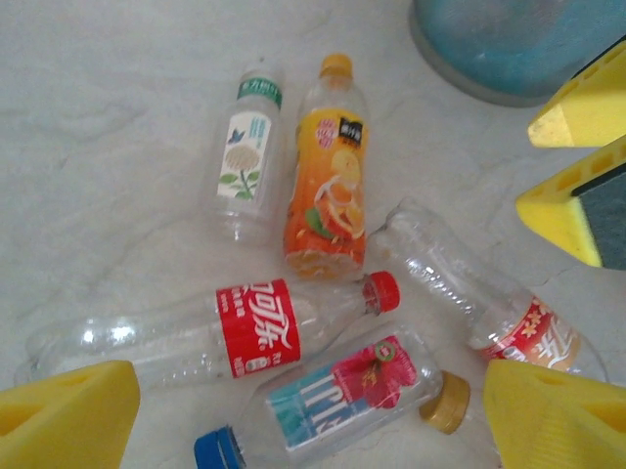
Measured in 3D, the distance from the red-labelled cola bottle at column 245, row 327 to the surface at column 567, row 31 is 366 mm.
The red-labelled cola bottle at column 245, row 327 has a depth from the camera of 235 mm.
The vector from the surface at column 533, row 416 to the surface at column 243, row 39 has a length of 422 mm.
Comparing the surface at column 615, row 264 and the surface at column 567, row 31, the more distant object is the surface at column 567, row 31.
